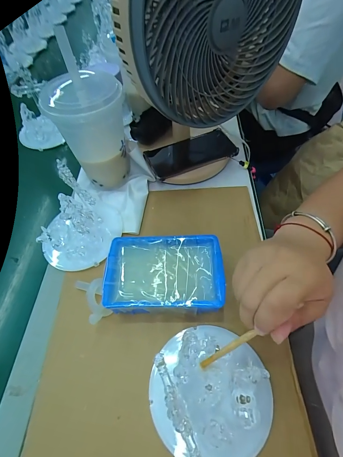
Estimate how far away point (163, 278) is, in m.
0.292
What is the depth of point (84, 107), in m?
0.333
